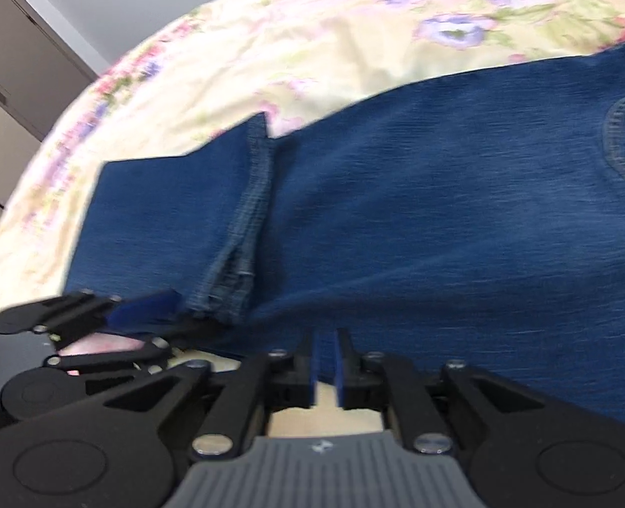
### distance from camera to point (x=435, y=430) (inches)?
Maybe 2.4 in.

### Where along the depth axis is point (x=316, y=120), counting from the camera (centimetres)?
About 29.9 cm.

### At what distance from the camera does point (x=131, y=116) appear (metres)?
Depth: 0.543 m.

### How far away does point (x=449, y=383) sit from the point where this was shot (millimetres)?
Looks like 81 mm.

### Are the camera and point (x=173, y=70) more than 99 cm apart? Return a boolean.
False

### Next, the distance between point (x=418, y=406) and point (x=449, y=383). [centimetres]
Roughly 1.6 cm.

